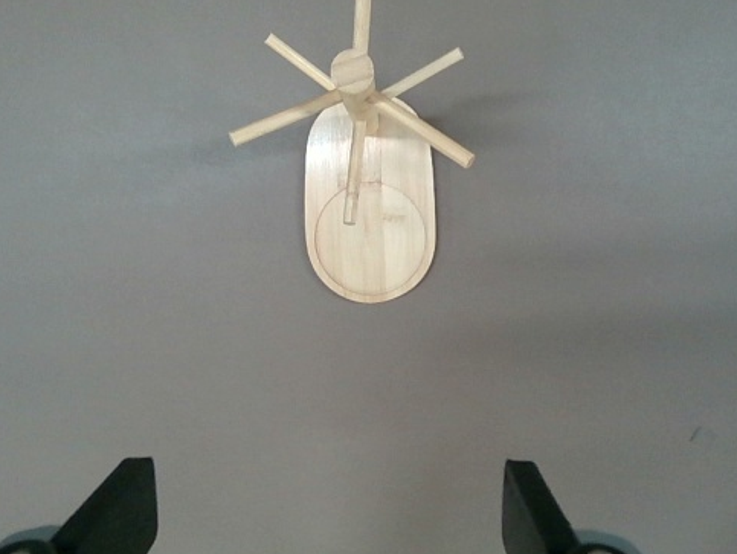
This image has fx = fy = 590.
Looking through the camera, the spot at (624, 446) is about 66.5 centimetres away.
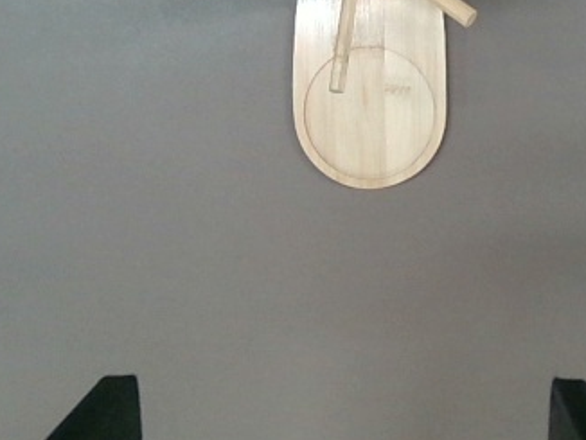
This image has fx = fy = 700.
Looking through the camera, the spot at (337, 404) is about 69.4 centimetres away.
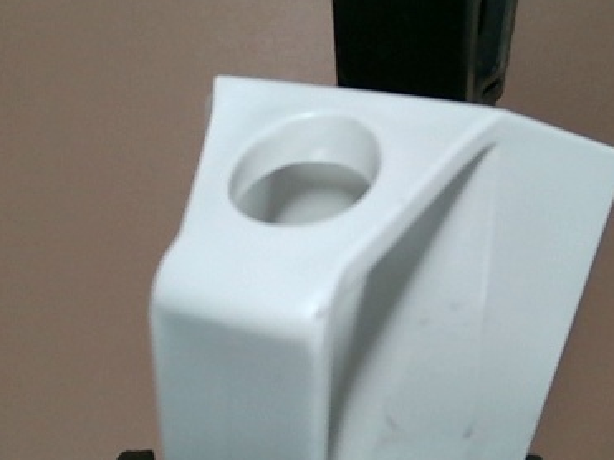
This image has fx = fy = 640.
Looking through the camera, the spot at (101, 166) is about 52.8 centimetres away.
